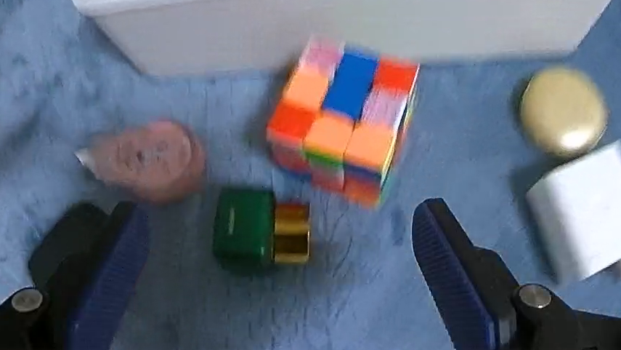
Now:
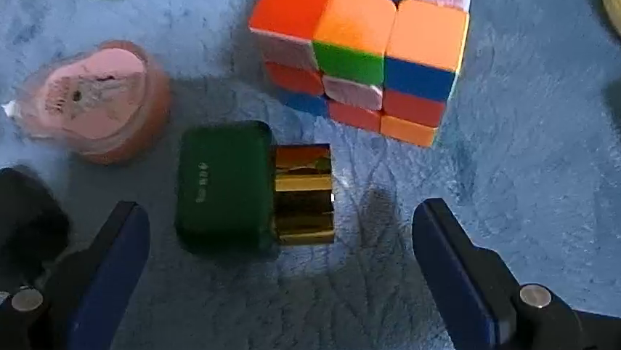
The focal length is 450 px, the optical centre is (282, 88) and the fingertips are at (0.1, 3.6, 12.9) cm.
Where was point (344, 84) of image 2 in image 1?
[321, 167]
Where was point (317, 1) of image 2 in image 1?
[308, 116]
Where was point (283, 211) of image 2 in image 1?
[278, 242]
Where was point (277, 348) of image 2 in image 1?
[267, 332]
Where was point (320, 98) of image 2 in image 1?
[306, 173]
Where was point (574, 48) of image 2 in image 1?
[491, 143]
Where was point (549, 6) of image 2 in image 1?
[478, 111]
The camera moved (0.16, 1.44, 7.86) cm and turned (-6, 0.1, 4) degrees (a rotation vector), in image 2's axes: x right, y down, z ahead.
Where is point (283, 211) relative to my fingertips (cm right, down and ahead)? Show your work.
In image 1: (278, 242)
Lens distortion: too large to triangulate
Depth by eye ≈ 11.3 cm
Right of the camera = (x - centre x) × depth / focal length = (283 - 282) × 11.3 / 450 = 0.0 cm
Down from the camera = (y - centre y) × depth / focal length = (211 - 88) × 11.3 / 450 = 3.1 cm
Offset = (right, down, depth) - fingertips = (0.0, 3.1, 11.3) - (0.1, 3.6, 12.9) = (-0.1, -0.5, -1.6) cm
Between the fingers? yes
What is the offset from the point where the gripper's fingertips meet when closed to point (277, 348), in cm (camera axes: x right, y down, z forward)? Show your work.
In image 1: (267, 332)
Lens distortion: too large to triangulate
Depth by eye ≈ 12.1 cm
Right of the camera ≈ -0.2 cm
Down from the camera ≈ 8.0 cm
Offset = (right, down, depth) - fingertips = (-0.2, 8.0, 12.1) - (0.1, 3.6, 12.9) = (-0.3, 4.4, -0.8) cm
Between the fingers? no
